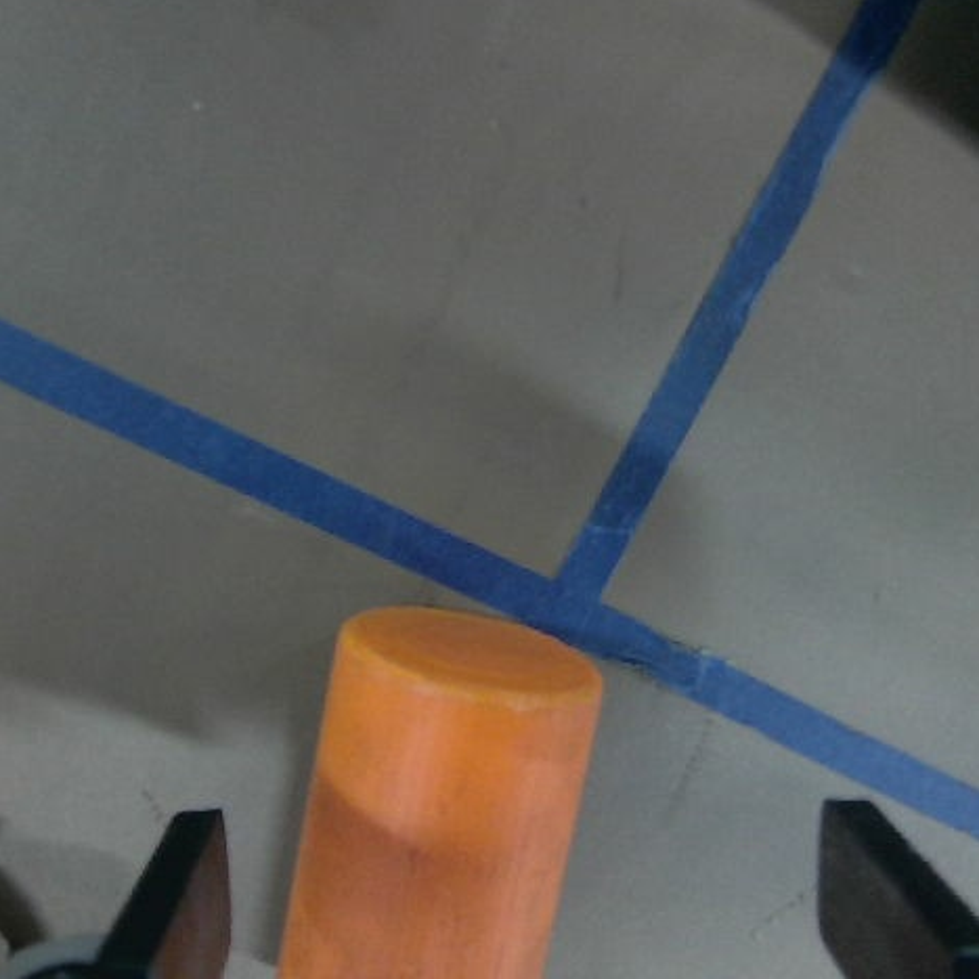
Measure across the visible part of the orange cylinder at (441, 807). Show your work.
Actual span ≈ 4.4 cm
Endpoints: (313, 784), (571, 831)
Span in the image = √((571 - 313)² + (831 - 784)²) = 262 px
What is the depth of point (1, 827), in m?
0.184
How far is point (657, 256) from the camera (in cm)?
18.3
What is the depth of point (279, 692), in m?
0.187
